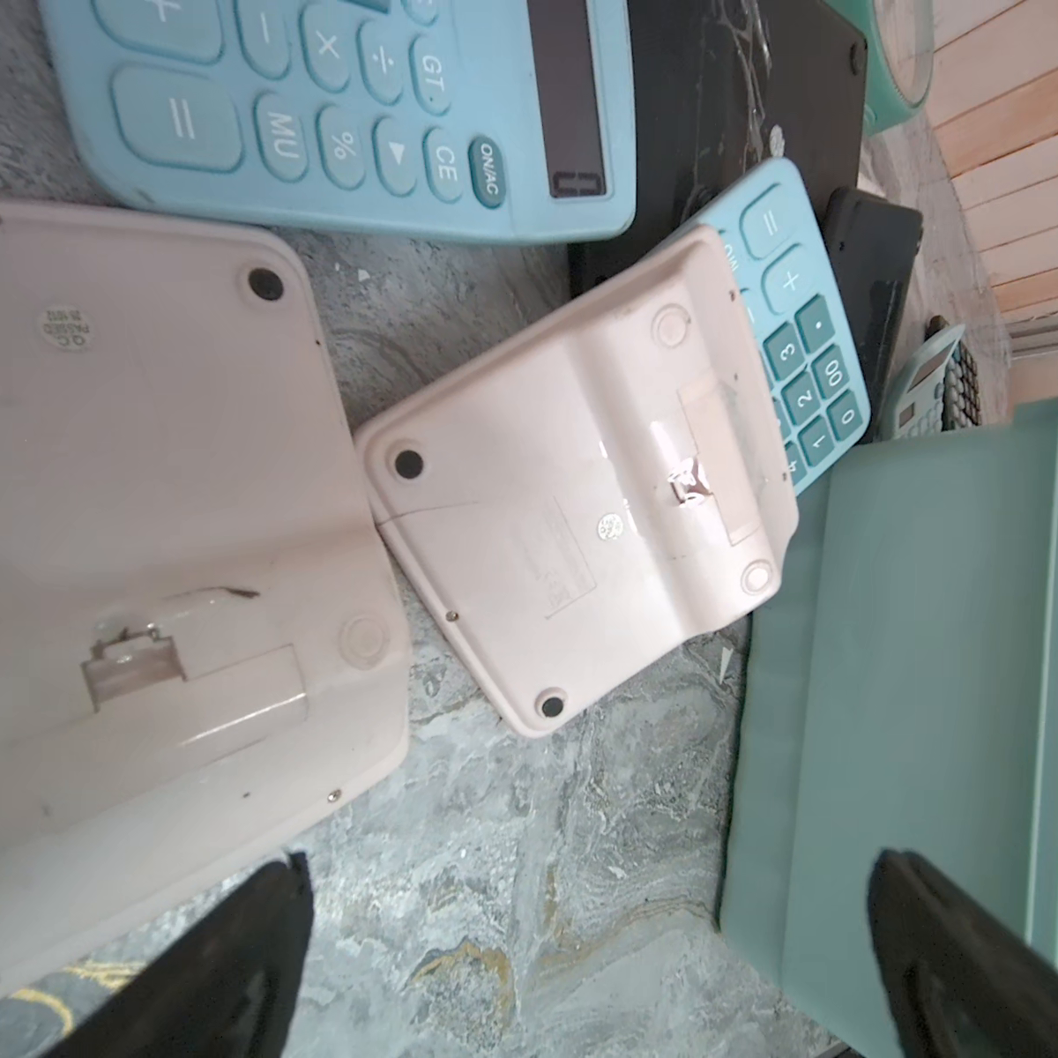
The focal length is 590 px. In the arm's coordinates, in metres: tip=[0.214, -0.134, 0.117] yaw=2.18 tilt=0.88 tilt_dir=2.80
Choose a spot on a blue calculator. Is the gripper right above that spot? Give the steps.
Blue calculator: pixel (431, 119)
Spot straight below the gripper: (361, 747)
Error right in the image ≈ 0.017 m
Error up in the image ≈ 0.159 m
Image right, in the arm's axes = (cos(yaw), sin(yaw)) = (cos(2.18), sin(2.18)) = (-0.572, 0.820)
Image up, in the arm's axes = (-sin(yaw), cos(yaw)) = (-0.820, -0.572)
Move = error right × image right + error up × image up = 0.017 × (-0.572, 0.820) + 0.159 × (-0.820, -0.572) = (-0.140, -0.077) m
Target = tip + move = (0.214, -0.134) + (-0.140, -0.077) = (0.074, -0.211) m
Distance to move = √((-0.140)² + (-0.077)²) = 0.160 m
Lined up (within 0.02 m)? 0.160 ≥ 0.02, so no
